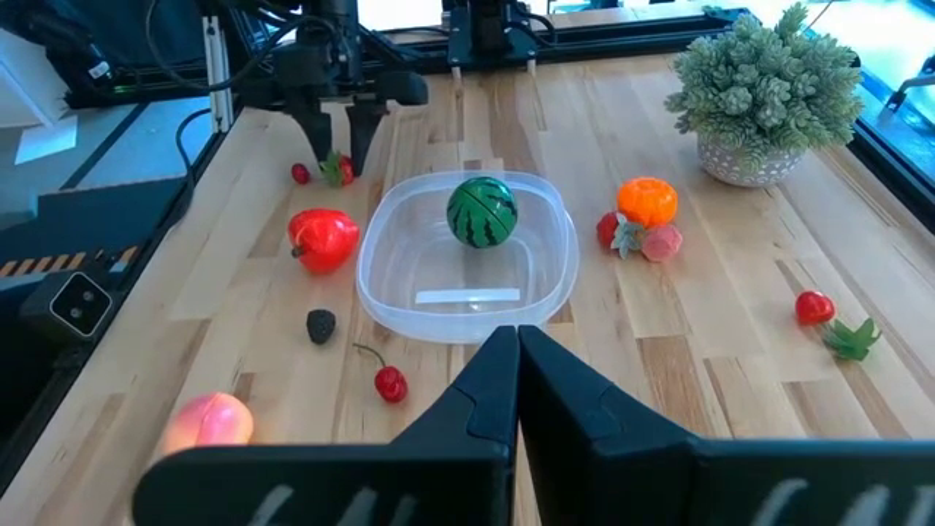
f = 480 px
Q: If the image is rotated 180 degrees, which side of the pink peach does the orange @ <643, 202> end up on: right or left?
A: Left
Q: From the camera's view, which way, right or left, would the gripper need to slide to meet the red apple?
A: Left
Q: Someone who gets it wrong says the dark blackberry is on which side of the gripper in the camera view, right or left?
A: Right
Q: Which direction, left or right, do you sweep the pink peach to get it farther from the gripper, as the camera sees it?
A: Left
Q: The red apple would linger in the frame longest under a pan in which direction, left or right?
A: Left
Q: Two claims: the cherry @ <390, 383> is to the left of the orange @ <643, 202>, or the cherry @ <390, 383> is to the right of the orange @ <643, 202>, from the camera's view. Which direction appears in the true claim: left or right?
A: Left
